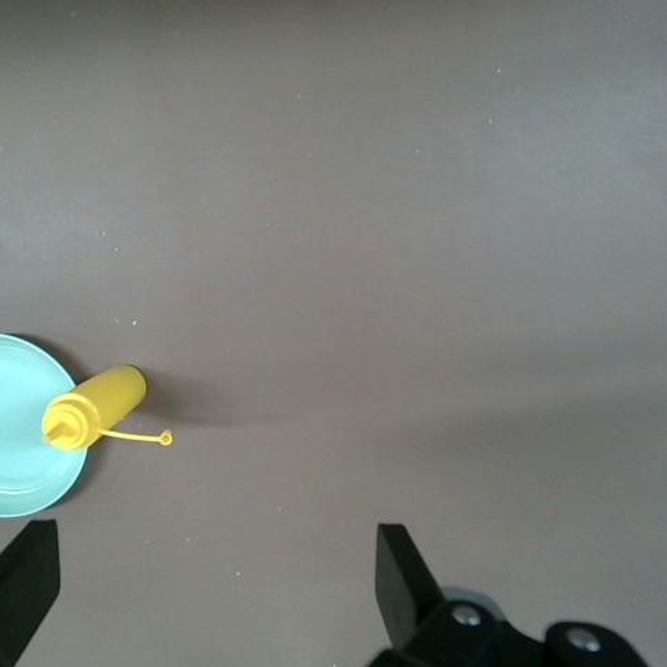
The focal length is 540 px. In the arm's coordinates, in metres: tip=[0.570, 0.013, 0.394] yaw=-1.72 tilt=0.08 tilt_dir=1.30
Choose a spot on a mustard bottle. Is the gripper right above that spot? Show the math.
Mustard bottle: pixel (91, 408)
Where the gripper would land: (274, 356)
Error right in the image ~ -0.140 m
Error up in the image ~ -0.023 m
Image right, in the arm's axes = (cos(yaw), sin(yaw)) = (cos(-1.72), sin(-1.72)) = (-0.149, -0.989)
Image up, in the arm's axes = (-sin(yaw), cos(yaw)) = (0.989, -0.149)
Move = error right * image right + error up * image up = -0.140 * (-0.149, -0.989) + (-0.023) * (0.989, -0.149) = (-0.002, 0.142) m
Target = tip + move = (0.570, 0.013) + (-0.002, 0.142) = (0.568, 0.155) m
Length of the move = sqrt((-0.002)**2 + 0.142**2) = 0.142 m
Lined up (within 0.02 m)? 0.142 >= 0.02, so no
